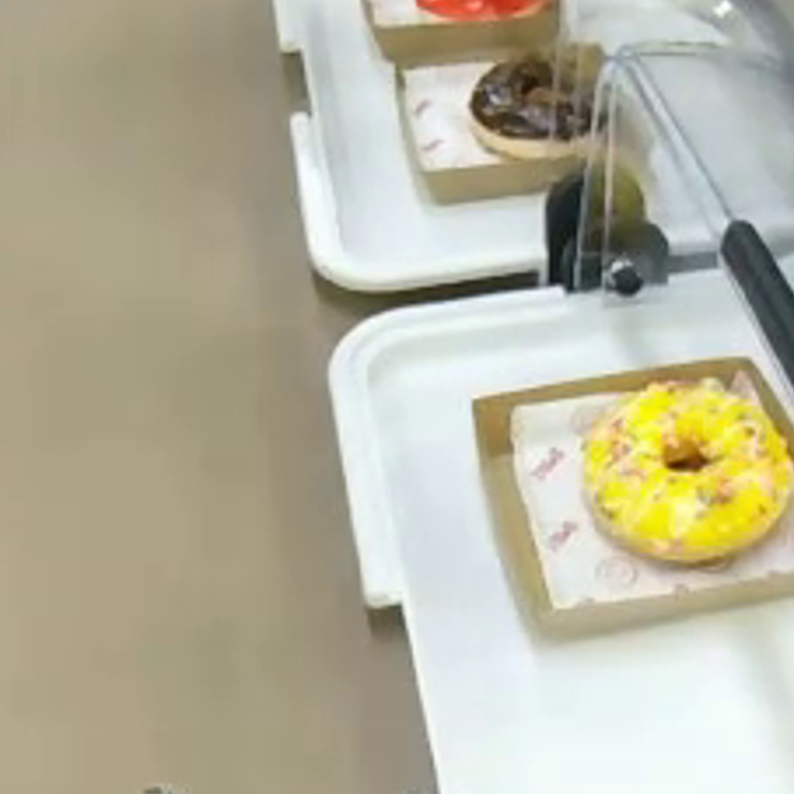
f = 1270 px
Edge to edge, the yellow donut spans 9.4 cm.
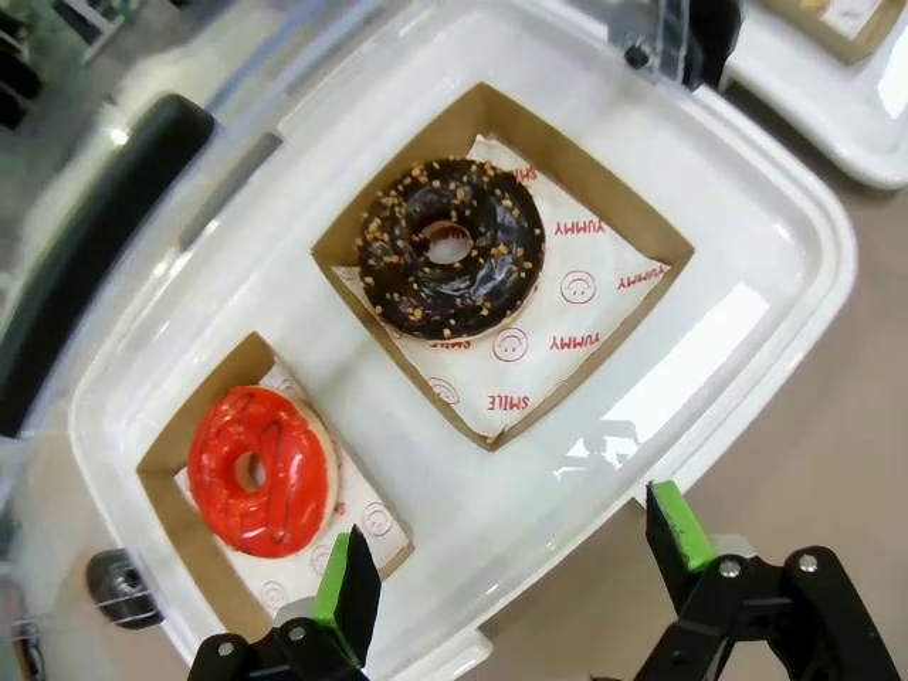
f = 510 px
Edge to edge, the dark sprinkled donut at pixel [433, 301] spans 8.8 cm.
